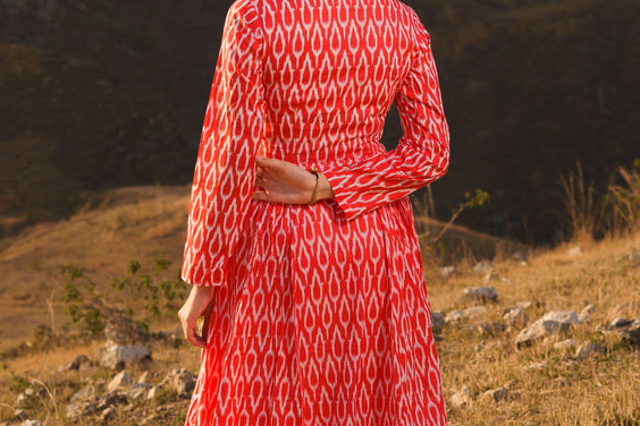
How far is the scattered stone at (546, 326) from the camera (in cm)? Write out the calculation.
Endpoints: (515, 337), (579, 316)
Physical size ≈ 32.2 cm
Size in the image = √((579 - 515)² + (337 - 316)²) = 67 px
Focal length ≈ 1260 px
Depth = focal length · physical size / size in the image = 1260 · 32.2 / 67 = 605.6 cm
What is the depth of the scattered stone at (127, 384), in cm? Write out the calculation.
Endpoints: (108, 381), (150, 390)
Physical size ≈ 21.8 cm
Size in the image = √((150 - 108)² + (390 - 381)²) = 43 px
Depth = focal length · physical size / size in the image = 1260 · 21.8 / 43 = 638.8 cm
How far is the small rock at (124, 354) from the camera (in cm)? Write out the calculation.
Endpoints: (97, 356), (150, 357)
Physical size ≈ 30.0 cm
Size in the image = √((150 - 97)² + (357 - 356)²) = 53 px
Depth = focal length · physical size / size in the image = 1260 · 30.0 / 53 = 713.2 cm
